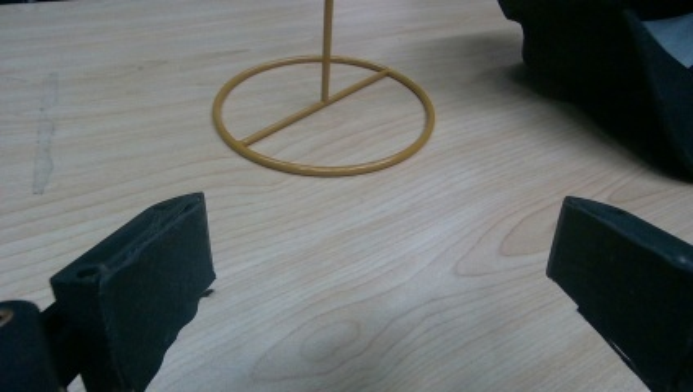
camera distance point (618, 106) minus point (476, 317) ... 131 mm
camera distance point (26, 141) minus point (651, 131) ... -46 mm
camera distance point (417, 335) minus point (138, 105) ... -111 mm
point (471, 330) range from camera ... 146 mm
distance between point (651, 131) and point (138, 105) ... 381 mm
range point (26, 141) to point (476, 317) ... 277 mm
